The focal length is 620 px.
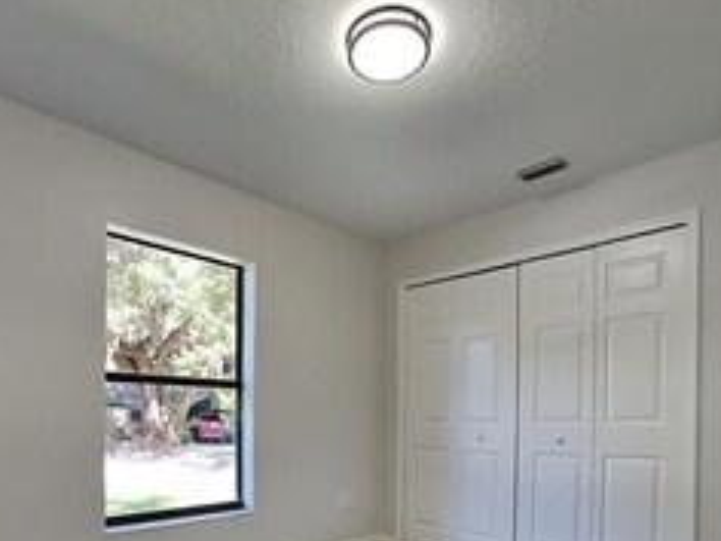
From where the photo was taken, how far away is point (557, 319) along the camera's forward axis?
361cm

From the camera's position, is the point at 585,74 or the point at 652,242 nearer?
the point at 585,74

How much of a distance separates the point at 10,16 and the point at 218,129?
0.96 metres

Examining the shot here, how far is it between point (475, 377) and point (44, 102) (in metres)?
2.80

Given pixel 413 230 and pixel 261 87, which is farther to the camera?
pixel 413 230

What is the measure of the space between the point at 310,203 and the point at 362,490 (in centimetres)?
197

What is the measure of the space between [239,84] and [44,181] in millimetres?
997

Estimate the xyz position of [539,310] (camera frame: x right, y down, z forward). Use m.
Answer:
(1.02, 0.28, 3.70)

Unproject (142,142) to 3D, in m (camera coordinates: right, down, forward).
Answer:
(-1.07, -0.58, 3.09)

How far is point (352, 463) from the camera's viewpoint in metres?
4.13

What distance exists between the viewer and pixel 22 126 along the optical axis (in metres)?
2.76

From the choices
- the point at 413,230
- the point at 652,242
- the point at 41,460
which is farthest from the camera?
the point at 413,230

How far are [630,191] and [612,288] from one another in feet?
1.66

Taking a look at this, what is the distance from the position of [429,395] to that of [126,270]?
215 cm

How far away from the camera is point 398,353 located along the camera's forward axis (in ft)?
14.5

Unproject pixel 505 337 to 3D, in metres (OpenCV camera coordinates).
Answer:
(0.87, 0.46, 3.84)

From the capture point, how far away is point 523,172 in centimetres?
346

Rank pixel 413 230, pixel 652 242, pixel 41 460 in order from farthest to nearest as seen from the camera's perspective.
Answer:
pixel 413 230, pixel 652 242, pixel 41 460

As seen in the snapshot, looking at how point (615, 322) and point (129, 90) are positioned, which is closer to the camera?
point (129, 90)

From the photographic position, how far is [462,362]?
407 centimetres

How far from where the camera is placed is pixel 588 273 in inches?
139

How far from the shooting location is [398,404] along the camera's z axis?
434 cm

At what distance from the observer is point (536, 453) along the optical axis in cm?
357
